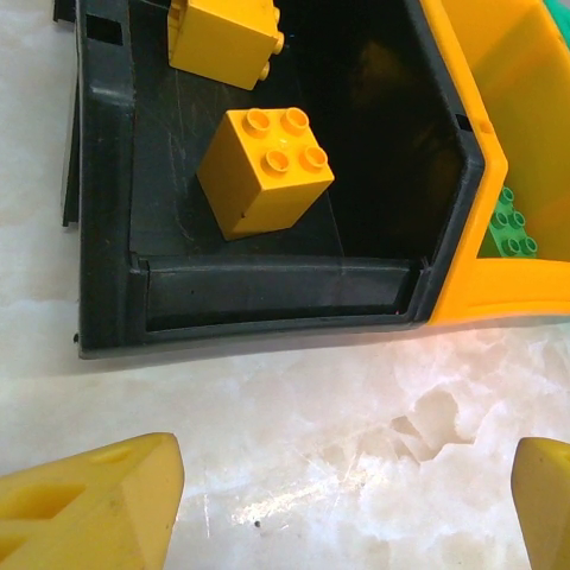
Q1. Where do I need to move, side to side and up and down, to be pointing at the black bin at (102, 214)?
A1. left 2.1 in, then up 1.6 in

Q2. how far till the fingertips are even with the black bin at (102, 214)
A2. 1.2 in

